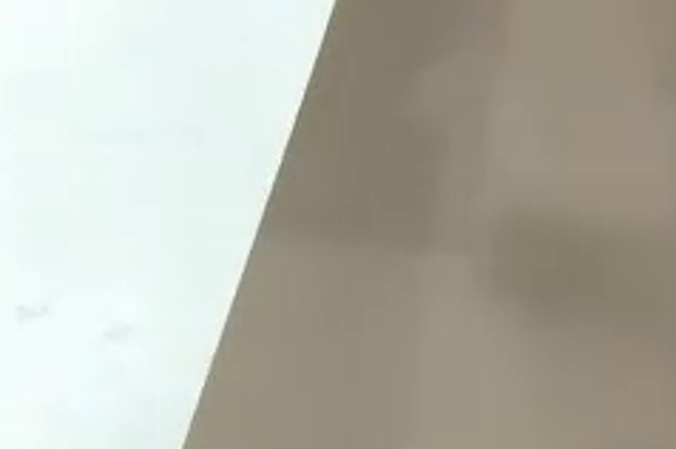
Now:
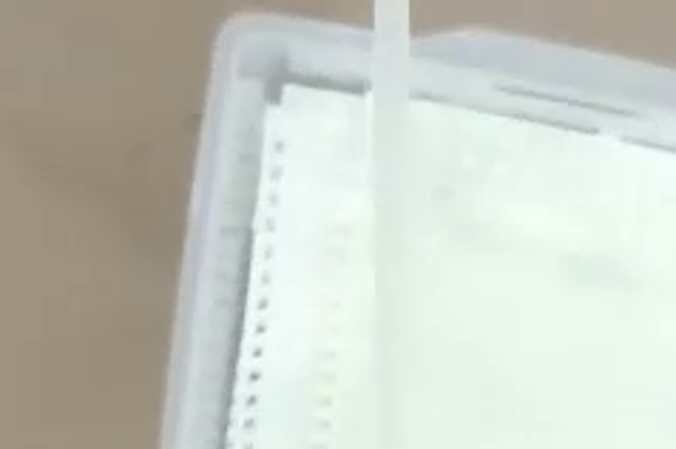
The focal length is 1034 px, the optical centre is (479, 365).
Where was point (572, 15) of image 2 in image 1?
out of view
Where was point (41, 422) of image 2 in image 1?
out of view
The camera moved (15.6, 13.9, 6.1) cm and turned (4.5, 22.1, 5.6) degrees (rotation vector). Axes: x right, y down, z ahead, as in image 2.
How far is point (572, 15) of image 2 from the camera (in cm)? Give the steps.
Same point in image 1: out of view, so can't triangulate
Estimated depth ≈ 35.9 cm
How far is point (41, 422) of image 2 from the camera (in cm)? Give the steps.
Same point in image 1: out of view, so can't triangulate
Estimated depth ≈ 36.4 cm
